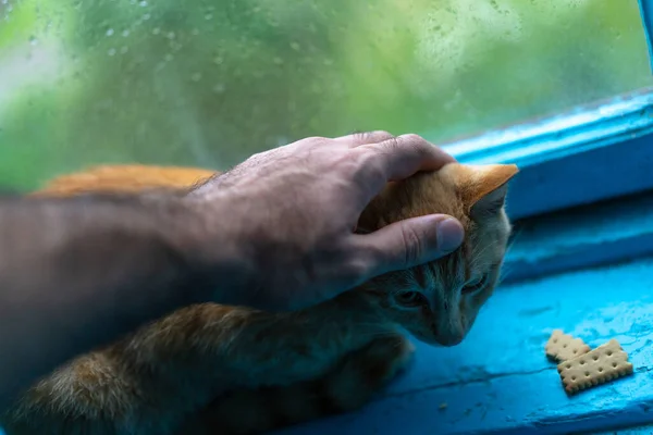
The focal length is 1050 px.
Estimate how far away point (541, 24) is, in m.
0.832
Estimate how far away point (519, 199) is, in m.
0.852
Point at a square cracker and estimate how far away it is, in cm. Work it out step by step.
Location: (594, 368)
Endpoints: (562, 380), (627, 355)
Size in the image = √((627 − 562)² + (380 − 355)²) = 70 px
Actual size ≈ 4.8 cm
Depth = focal length × actual size ÷ size in the image = 1050 × 4.8 ÷ 70 = 72.0 cm
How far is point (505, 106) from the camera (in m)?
0.880
